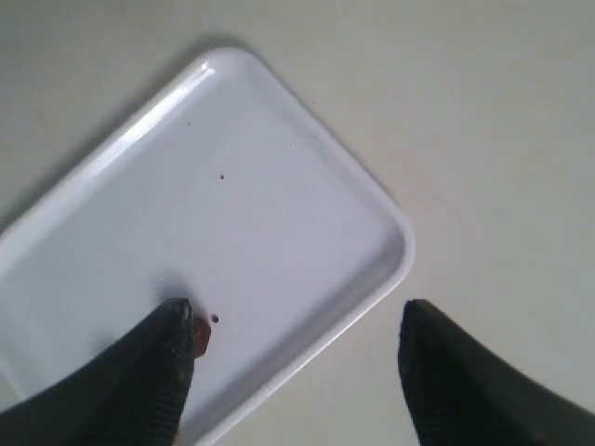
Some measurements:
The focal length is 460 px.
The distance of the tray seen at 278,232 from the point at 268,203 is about 2.0 centimetres.
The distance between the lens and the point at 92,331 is 30.0 centimetres.
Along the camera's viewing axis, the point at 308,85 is 29.9 centimetres out.
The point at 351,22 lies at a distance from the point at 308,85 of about 5.0 centimetres.
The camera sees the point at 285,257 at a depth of 28.2 centimetres.
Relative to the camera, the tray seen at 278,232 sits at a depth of 28.5 centimetres.
